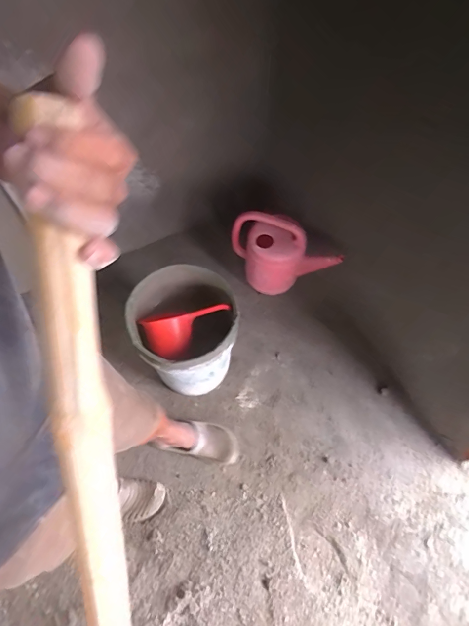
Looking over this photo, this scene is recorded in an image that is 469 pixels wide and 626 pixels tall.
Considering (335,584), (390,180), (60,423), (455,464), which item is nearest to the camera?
(60,423)

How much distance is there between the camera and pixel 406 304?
106.5 centimetres

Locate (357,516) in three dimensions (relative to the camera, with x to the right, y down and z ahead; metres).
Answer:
(0.368, 0.610, 1.130)

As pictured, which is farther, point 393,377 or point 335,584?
point 393,377

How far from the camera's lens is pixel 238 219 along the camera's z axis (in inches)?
51.13

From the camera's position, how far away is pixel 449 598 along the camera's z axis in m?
1.044

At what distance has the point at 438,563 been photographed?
1084 mm

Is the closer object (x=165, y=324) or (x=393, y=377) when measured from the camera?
(x=165, y=324)

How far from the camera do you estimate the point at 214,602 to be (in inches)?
35.59

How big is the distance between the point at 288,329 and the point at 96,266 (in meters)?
1.161

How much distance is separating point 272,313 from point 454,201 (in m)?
0.832

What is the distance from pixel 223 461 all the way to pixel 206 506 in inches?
5.39

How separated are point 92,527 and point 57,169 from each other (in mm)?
287

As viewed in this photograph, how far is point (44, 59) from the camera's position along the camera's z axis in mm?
792

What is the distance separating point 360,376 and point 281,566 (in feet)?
2.097

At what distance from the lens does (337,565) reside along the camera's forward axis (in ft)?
3.458

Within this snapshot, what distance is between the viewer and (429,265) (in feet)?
2.950

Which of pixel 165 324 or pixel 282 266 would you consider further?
pixel 282 266

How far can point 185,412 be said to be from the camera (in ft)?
4.086

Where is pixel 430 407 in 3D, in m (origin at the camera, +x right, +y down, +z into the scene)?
(0.607, 0.291, 1.165)

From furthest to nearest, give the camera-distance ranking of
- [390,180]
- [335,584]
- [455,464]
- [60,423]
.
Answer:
[455,464], [335,584], [390,180], [60,423]

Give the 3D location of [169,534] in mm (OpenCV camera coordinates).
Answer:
(-183, 620, 1054)

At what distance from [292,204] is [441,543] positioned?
1.130 metres
